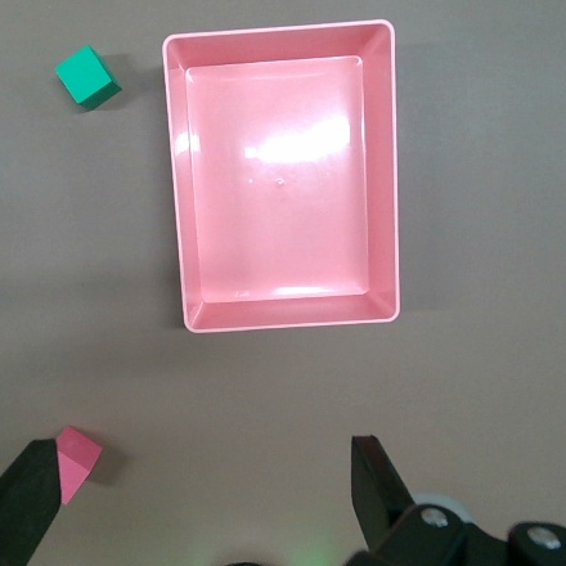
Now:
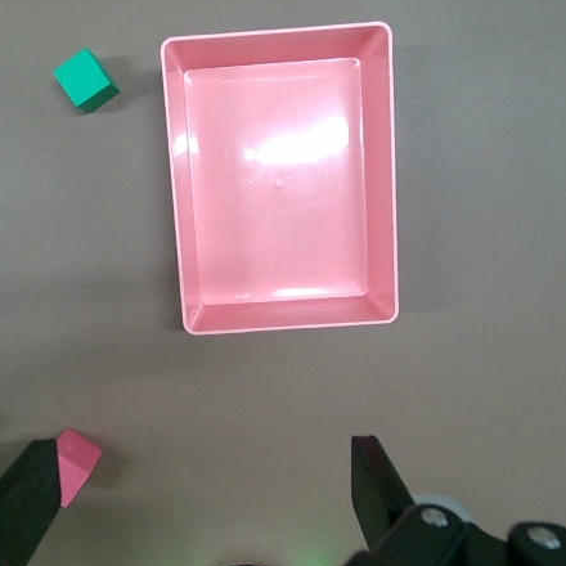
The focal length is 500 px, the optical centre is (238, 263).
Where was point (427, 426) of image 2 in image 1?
[427, 425]
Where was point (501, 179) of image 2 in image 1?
[502, 178]
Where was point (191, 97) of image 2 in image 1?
[192, 94]
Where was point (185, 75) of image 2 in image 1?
[187, 72]
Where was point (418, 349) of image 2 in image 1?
[419, 348]
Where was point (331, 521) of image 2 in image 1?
[331, 519]
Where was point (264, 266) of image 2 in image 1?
[265, 265]
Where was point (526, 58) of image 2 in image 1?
[529, 57]
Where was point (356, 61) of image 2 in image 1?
[358, 59]
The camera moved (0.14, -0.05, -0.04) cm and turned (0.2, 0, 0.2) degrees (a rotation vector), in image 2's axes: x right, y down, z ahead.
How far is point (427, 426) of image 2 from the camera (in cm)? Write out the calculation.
Same point in image 1: (427, 425)
Lens distortion: small
Without the rotation = (427, 425) rotated by (-0.2, 0, -0.2) degrees = (428, 426)
Shift in x = 428 - 427 = 1 px, too small to triangulate
Estimated depth ≈ 67.2 cm
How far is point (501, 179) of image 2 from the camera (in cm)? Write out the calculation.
Same point in image 1: (502, 178)
Lens distortion: small
Without the rotation = (502, 178) rotated by (-0.2, 0, -0.2) degrees = (502, 179)
Shift in x = 502 - 501 = 1 px, too small to triangulate
Estimated depth ≈ 61.7 cm
